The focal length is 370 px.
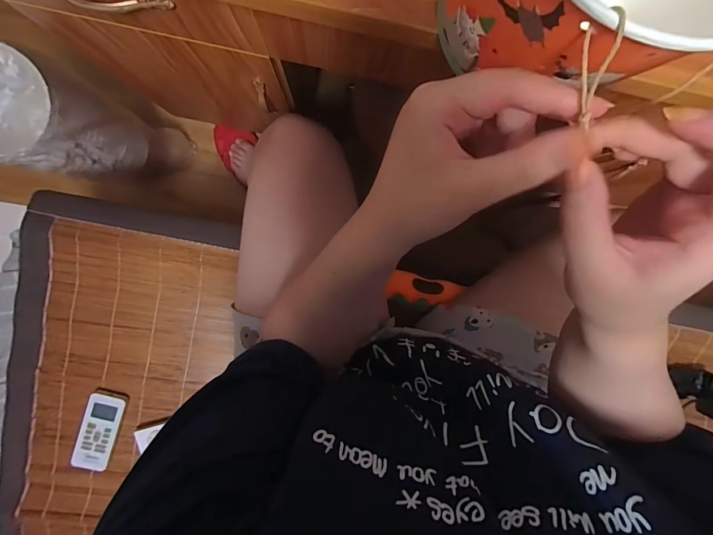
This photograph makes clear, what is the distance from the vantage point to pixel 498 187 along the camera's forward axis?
0.184 meters

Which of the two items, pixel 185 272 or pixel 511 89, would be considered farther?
pixel 185 272

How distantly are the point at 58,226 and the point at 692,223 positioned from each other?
714 mm

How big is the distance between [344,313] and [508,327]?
27.3 centimetres

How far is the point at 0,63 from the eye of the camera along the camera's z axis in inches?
20.06

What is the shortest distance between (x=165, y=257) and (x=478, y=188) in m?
0.528

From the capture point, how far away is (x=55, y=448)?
2.018 ft

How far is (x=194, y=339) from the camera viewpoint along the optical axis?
0.621 meters

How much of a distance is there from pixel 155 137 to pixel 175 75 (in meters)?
0.163

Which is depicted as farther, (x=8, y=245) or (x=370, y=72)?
(x=8, y=245)

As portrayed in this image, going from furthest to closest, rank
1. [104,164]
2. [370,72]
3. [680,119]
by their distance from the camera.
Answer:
[104,164]
[370,72]
[680,119]

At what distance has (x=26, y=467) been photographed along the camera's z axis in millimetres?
601

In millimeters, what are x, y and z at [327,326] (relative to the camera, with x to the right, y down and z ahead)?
(-27, 55, 342)

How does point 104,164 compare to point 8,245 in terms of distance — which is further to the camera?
point 104,164

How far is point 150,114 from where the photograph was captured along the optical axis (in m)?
0.821

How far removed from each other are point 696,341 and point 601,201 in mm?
703

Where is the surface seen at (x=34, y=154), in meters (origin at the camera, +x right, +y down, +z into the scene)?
(-0.489, -0.172, 0.557)

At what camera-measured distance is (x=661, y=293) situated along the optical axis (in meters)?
0.180

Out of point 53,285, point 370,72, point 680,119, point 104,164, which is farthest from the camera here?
point 104,164

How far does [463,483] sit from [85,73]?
0.820 m

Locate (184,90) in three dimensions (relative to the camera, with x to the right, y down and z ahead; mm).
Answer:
(-379, -390, 807)

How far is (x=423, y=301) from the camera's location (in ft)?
1.847

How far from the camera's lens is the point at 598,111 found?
16.8cm
